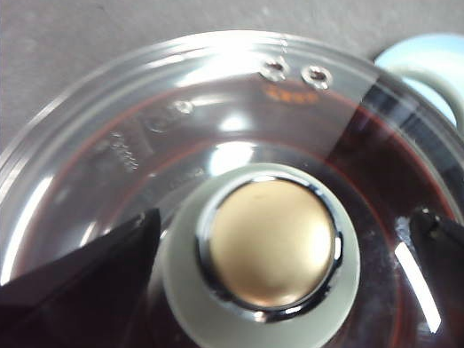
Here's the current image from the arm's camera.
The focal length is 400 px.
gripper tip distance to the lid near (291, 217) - 0.3 cm
